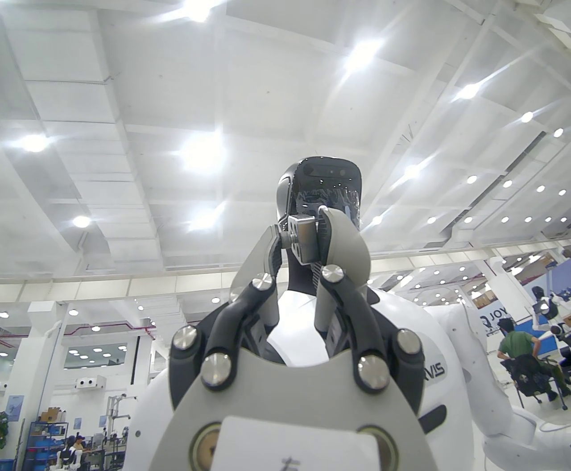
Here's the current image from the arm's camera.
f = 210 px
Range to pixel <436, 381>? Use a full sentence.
Looking through the camera, pixel <436, 381> is about 0.24 metres away.

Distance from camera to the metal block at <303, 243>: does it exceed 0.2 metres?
Nope.

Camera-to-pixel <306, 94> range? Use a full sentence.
The depth of pixel <306, 94> is 3.00 metres.

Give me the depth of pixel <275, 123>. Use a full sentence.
Pixel <275, 123> appears at a camera distance of 3.18 metres.

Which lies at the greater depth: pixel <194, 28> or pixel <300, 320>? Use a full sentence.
From the camera's viewpoint, the farther of pixel <194, 28> and pixel <300, 320> is pixel <194, 28>.

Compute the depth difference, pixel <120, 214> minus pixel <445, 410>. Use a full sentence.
The depth gap between pixel <445, 410> and the farther pixel <120, 214> is 3.18 metres.

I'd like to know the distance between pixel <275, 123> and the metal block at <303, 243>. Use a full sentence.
The distance separating pixel <275, 123> and the metal block at <303, 243> is roughly 3.42 metres.

